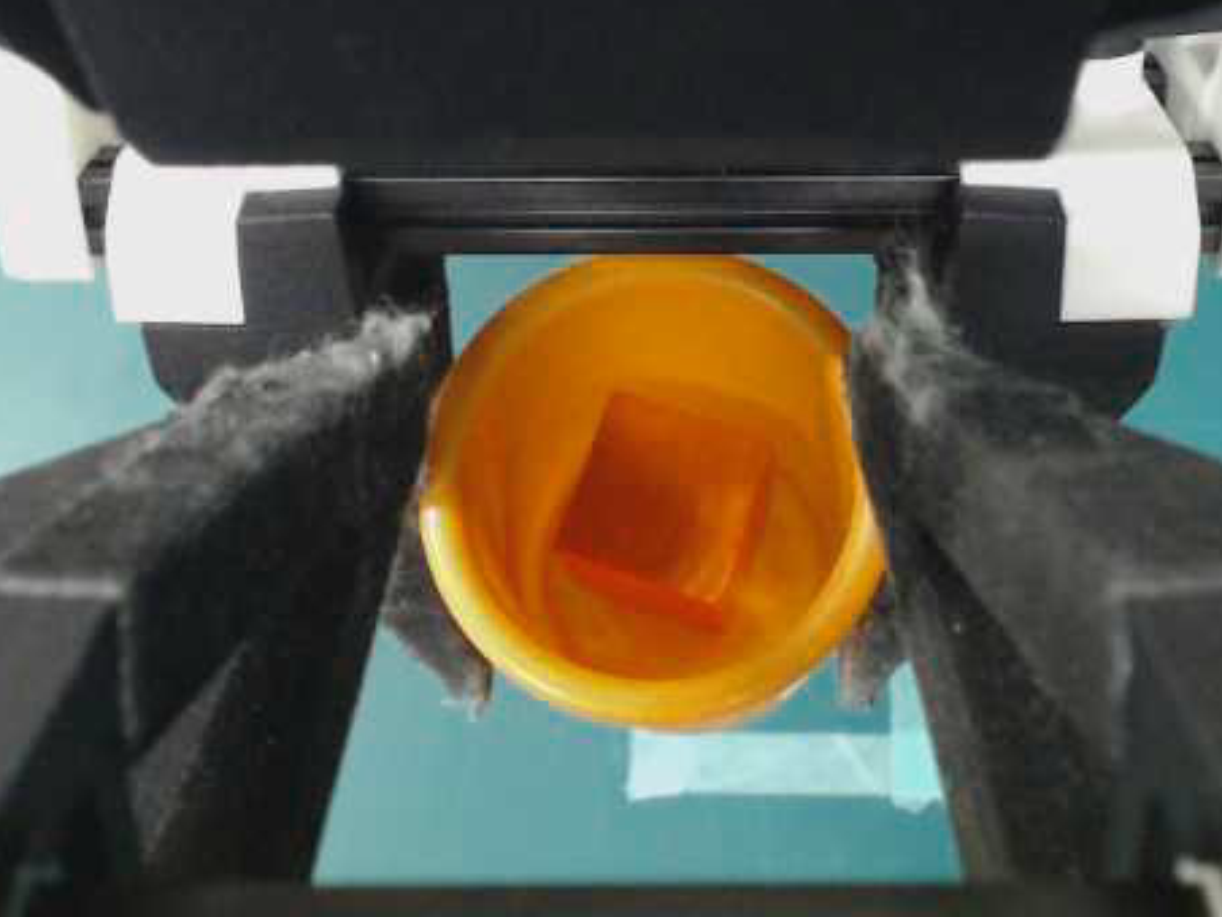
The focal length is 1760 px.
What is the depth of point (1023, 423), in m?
0.118
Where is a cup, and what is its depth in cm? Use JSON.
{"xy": [644, 488], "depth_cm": 16.9}
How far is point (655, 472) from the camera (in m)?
0.169
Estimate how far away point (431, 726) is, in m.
0.359
